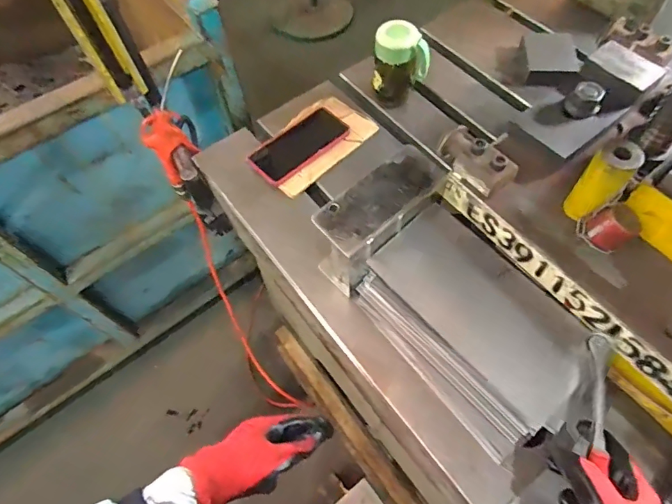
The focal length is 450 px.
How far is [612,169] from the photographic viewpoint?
43.8 cm

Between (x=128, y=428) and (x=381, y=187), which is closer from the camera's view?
(x=381, y=187)

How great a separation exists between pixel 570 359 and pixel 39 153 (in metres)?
0.95

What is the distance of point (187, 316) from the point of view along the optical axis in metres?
1.61

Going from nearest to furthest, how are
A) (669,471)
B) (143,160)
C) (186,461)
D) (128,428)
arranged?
(186,461)
(669,471)
(143,160)
(128,428)

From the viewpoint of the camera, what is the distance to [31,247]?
3.354ft

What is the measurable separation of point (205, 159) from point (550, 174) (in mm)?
537

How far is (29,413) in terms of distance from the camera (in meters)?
1.42

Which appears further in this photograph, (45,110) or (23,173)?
(23,173)

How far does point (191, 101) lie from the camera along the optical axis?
100.9 centimetres

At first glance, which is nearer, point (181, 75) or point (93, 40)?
point (93, 40)

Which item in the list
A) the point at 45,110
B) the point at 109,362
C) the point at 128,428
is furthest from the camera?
the point at 128,428

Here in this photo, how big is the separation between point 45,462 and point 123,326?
2.013ft

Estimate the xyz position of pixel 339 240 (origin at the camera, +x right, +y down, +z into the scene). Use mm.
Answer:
(4, -14, 516)

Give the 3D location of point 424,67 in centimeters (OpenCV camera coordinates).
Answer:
(14.3, -30.0, 73.5)

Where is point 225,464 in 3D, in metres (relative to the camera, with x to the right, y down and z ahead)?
(-0.100, 0.192, 0.414)

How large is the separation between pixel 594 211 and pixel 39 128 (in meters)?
0.90

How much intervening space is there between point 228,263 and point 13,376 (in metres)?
0.69

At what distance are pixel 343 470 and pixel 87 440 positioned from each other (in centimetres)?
99.6

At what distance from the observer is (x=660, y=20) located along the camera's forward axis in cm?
94.1

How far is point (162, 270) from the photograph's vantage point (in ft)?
4.53

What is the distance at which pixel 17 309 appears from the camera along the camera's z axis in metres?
1.08

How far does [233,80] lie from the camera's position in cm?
103.7
